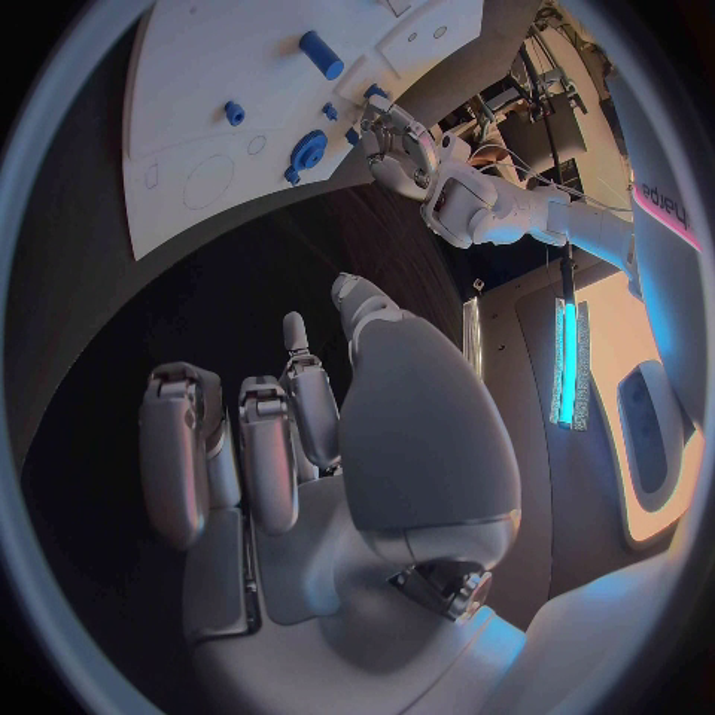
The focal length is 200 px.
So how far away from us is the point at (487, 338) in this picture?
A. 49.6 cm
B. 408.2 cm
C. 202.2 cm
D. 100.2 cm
C

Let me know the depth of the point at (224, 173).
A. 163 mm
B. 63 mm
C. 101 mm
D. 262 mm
A

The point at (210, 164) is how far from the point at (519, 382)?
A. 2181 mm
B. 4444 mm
A

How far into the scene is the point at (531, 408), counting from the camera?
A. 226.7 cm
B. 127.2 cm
B

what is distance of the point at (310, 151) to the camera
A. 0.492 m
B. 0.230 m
B

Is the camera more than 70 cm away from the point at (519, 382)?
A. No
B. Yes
B

